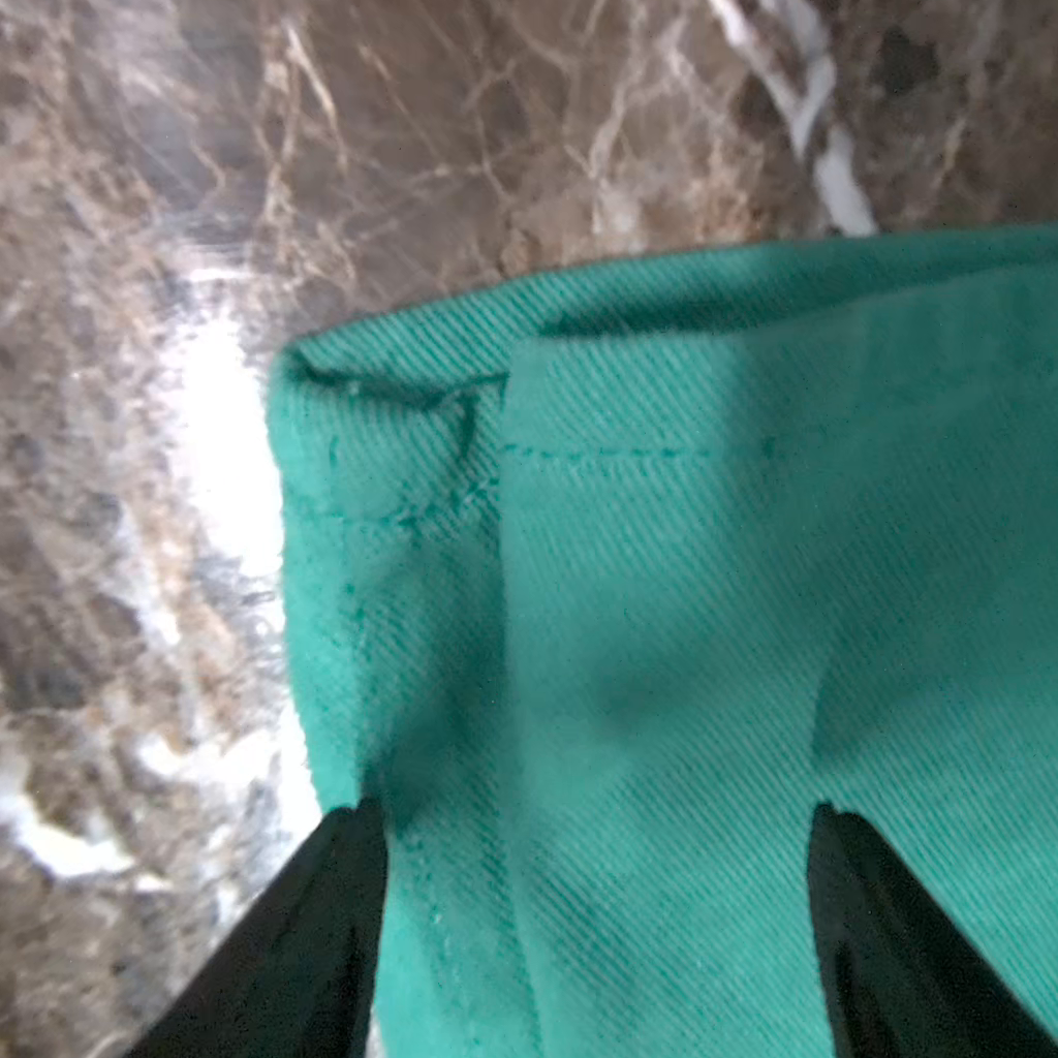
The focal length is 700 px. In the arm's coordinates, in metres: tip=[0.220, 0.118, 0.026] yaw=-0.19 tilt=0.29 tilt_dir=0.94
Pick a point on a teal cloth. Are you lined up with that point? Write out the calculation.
Teal cloth: at (1032, 600)
Going straight down, the gripper lands at: (604, 783)
Gap right in the image ~ 0.065 m
Gap up in the image ~ 0.027 m
Image right, in the arm's axes = (cos(yaw), sin(yaw)) = (cos(-0.19), sin(-0.19)) = (0.982, -0.189)
Image up, in the arm's axes = (-sin(yaw), cos(yaw)) = (0.189, 0.982)
Move = gap right * image right + gap up * image up = 0.065 * (0.982, -0.189) + 0.027 * (0.189, 0.982) = (0.069, 0.014) m
Goal = tip + move = (0.220, 0.118) + (0.069, 0.014) = (0.289, 0.132) m
Length of the move = sqrt(0.069**2 + 0.014**2) = 0.070 m
Lined up (within 0.02 m)? 0.070 >= 0.02, so no
